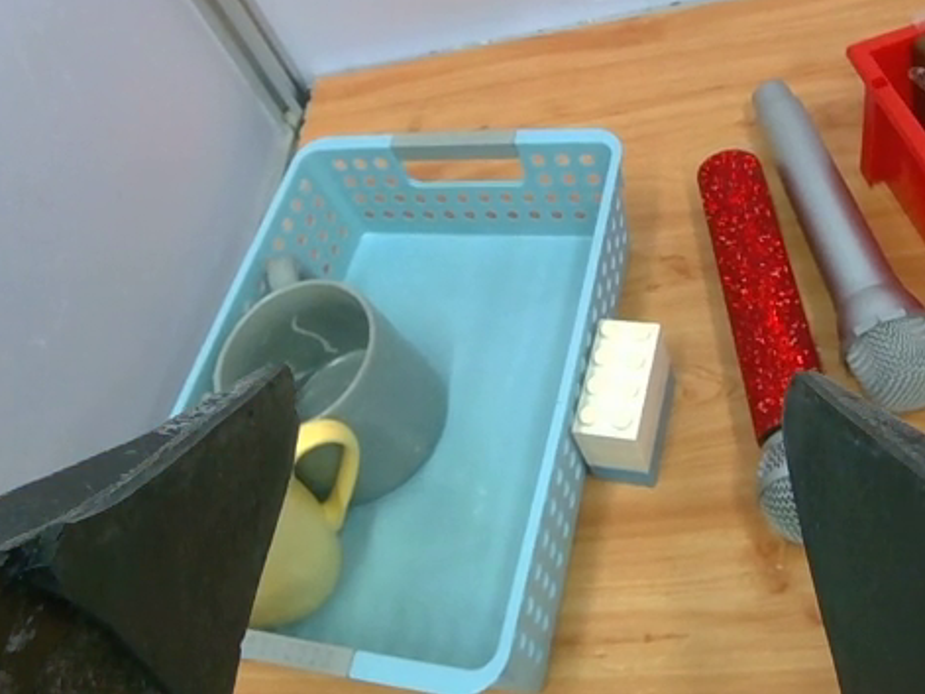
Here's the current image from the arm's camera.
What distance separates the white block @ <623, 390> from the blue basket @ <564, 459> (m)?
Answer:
0.043 metres.
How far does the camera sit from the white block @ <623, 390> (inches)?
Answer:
15.9 inches.
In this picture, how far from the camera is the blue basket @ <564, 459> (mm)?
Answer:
400 millimetres.
